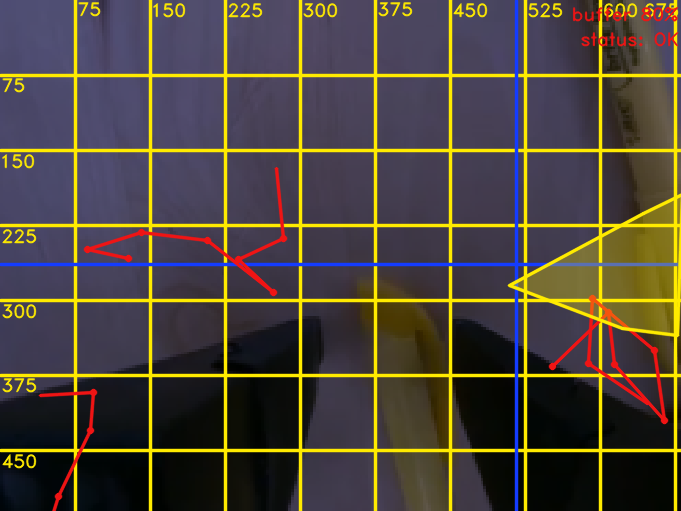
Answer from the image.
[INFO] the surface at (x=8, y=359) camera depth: 3.5 in
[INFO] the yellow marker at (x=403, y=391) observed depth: 4.0 in
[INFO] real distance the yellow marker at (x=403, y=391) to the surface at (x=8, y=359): 3.2 in
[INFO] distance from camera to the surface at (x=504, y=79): 3.5 in
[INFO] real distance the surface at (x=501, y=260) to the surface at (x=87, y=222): 3.2 in
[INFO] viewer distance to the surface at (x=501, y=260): 3.8 in
